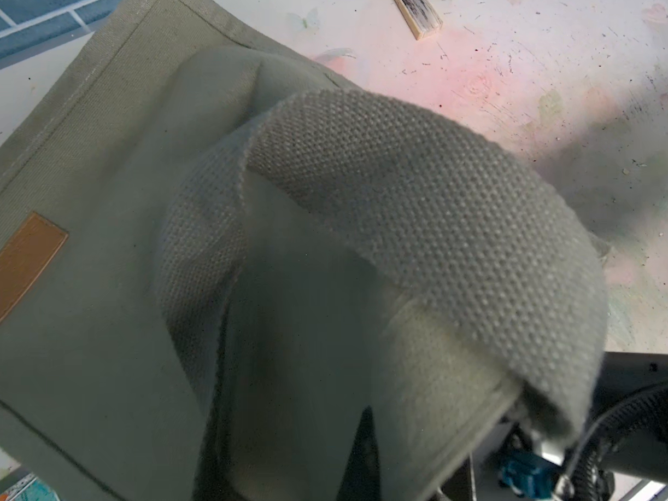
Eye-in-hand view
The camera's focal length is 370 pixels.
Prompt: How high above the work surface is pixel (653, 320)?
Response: 0.0 cm

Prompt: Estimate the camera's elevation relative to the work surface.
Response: 38.3 cm

